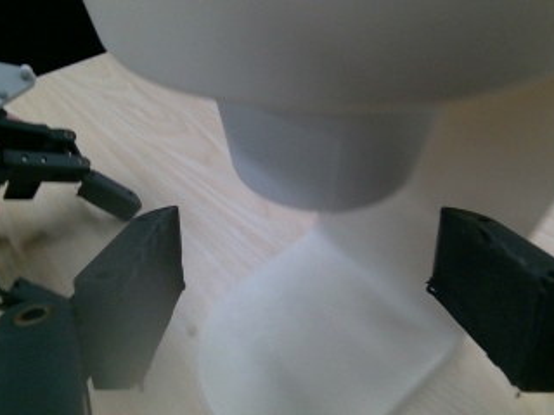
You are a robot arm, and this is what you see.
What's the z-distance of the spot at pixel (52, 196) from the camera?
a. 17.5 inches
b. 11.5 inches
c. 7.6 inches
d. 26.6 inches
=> b
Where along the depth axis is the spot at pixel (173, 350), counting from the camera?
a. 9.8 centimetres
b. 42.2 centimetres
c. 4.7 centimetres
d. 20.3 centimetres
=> d
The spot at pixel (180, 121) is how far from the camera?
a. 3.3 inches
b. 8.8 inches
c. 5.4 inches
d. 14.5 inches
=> d
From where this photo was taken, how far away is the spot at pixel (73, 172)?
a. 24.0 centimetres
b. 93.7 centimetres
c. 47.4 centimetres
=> a
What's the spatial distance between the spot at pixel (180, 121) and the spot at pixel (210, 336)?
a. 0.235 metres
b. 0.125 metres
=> a
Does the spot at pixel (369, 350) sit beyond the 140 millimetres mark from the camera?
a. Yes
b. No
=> a
